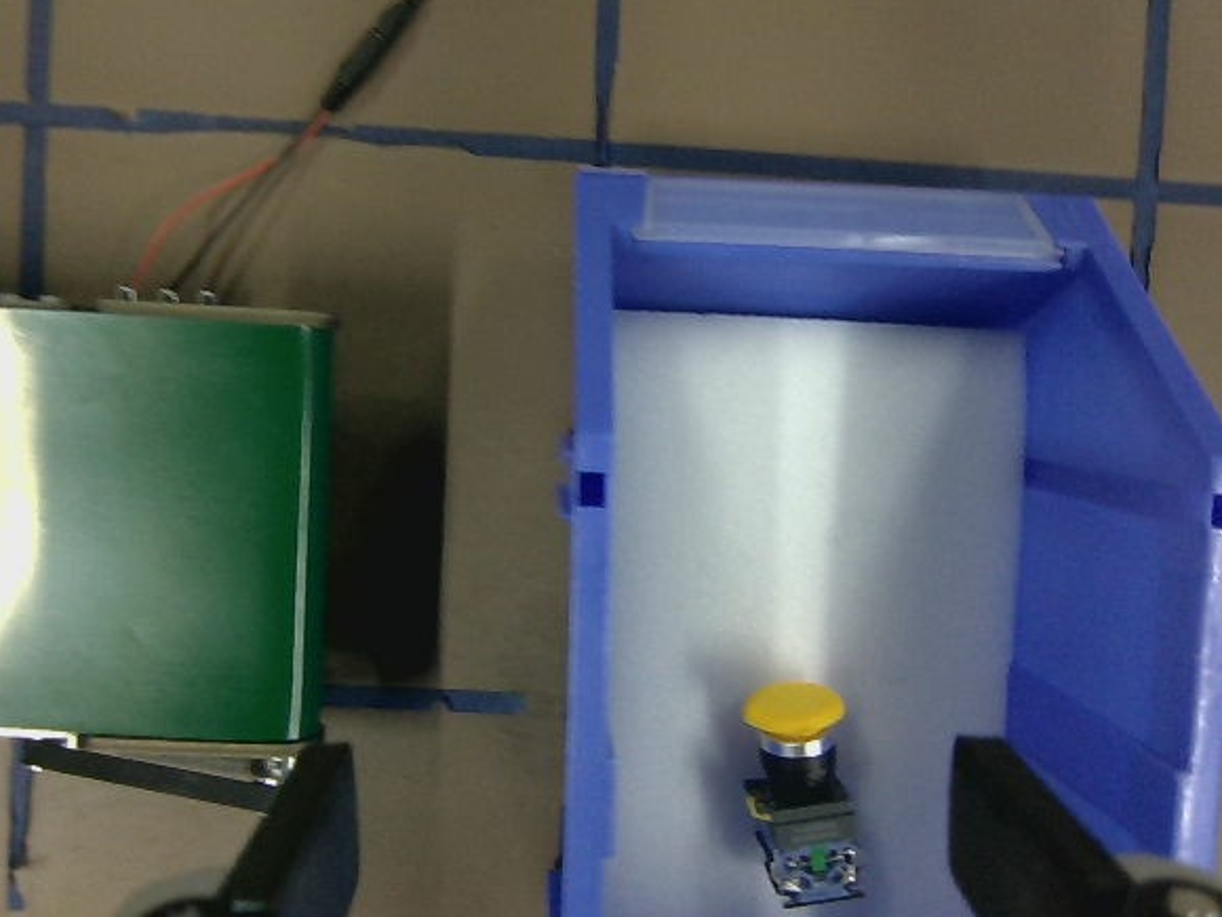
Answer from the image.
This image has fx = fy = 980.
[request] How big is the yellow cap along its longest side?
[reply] ~3.8 cm
